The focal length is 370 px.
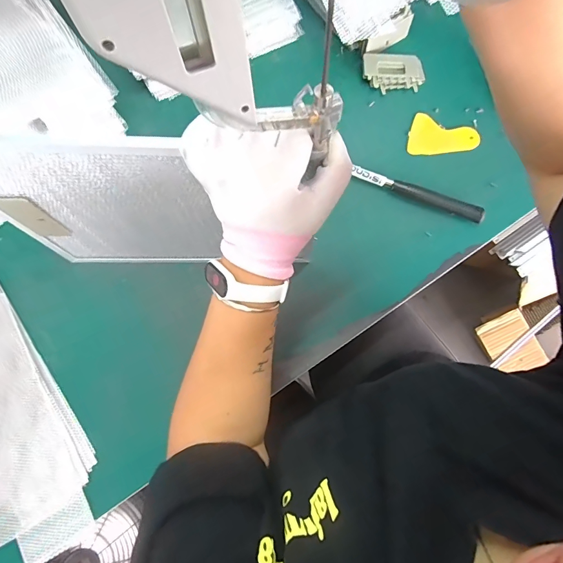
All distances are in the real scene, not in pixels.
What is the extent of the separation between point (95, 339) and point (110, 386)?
66mm

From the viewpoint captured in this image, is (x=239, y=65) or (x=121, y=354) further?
(x=121, y=354)

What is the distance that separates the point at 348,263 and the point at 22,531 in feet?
1.725

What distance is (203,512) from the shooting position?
0.925 feet

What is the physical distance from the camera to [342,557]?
0.703ft

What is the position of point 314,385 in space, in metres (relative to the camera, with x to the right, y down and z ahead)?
(0.065, 0.203, 0.720)

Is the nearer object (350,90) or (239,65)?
(239,65)

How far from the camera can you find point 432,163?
1.839 ft

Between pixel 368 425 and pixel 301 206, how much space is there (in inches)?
7.09

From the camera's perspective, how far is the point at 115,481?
1.485 ft

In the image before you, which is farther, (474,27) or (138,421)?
(138,421)

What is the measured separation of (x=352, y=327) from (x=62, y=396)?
0.396 m

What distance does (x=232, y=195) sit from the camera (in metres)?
0.268

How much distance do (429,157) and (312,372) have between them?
0.436m

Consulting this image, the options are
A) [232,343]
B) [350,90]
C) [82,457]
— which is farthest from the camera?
[350,90]

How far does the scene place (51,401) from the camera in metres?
0.477

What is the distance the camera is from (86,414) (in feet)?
1.554

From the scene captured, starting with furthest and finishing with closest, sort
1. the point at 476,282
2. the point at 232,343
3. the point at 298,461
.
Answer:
1. the point at 476,282
2. the point at 232,343
3. the point at 298,461

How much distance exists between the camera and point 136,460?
1.520ft

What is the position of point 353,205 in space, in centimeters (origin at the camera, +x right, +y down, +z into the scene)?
(10.3, -10.9, 52.5)

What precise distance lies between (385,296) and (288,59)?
42.5 cm

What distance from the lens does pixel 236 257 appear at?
309 mm

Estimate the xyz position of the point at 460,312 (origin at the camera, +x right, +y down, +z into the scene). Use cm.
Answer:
(58.9, 10.3, 120.6)
